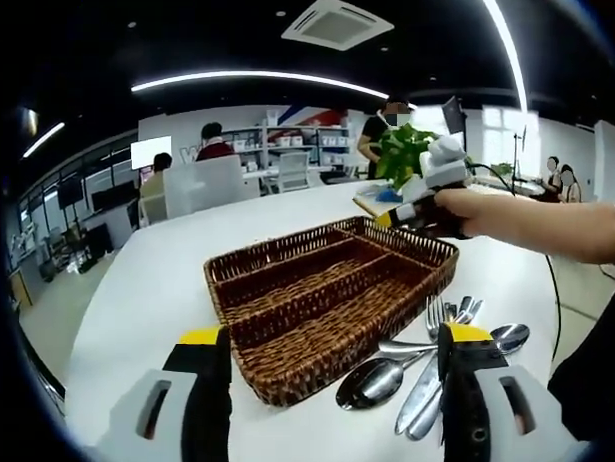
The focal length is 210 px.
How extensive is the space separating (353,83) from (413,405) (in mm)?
4985

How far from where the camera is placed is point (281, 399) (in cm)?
13.4

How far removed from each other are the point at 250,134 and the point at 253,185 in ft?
8.40

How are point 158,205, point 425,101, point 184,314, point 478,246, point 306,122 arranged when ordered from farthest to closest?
point 306,122, point 425,101, point 158,205, point 478,246, point 184,314

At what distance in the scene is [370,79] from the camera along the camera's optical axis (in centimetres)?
355.2

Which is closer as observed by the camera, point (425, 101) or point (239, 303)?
point (239, 303)

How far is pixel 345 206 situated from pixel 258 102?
482.4 cm

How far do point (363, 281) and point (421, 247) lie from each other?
15.5cm

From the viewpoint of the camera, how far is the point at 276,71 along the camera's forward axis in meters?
3.04

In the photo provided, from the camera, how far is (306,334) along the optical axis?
22.3 cm

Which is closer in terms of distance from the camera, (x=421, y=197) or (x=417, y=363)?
(x=417, y=363)

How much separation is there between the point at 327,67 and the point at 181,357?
4.42m

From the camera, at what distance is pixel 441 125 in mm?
3593

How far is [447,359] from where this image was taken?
62mm

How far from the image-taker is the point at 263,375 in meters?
0.17

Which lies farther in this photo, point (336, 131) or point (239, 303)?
point (336, 131)

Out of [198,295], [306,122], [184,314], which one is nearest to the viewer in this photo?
[184,314]

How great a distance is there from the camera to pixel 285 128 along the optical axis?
470.7cm

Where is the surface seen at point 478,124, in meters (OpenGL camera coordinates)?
(3.769, 2.493, -3.134)

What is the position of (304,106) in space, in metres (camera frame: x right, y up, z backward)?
(-0.140, 3.166, -4.720)

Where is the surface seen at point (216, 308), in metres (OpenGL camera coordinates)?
(-0.102, -0.083, -0.206)

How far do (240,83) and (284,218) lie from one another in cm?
451.1

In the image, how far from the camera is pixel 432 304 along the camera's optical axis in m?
0.24
